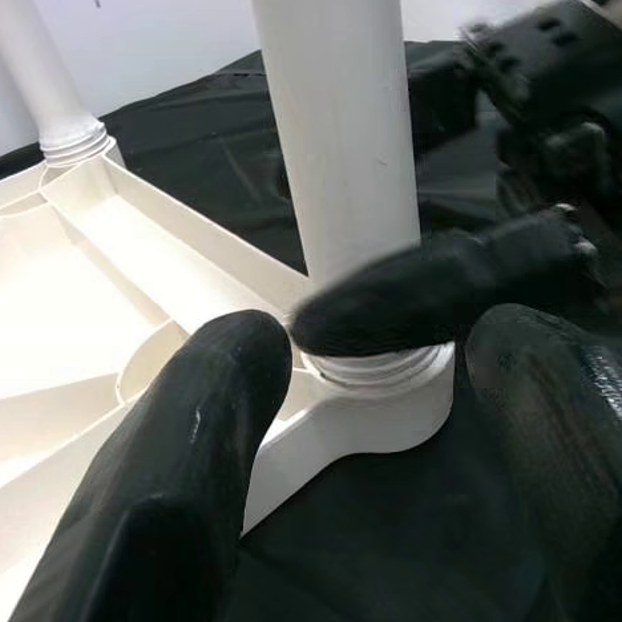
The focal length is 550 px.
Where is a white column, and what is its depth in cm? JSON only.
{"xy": [330, 36], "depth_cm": 12.1}
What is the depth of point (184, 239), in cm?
29.2
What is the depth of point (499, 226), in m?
0.13
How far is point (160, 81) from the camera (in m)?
0.60
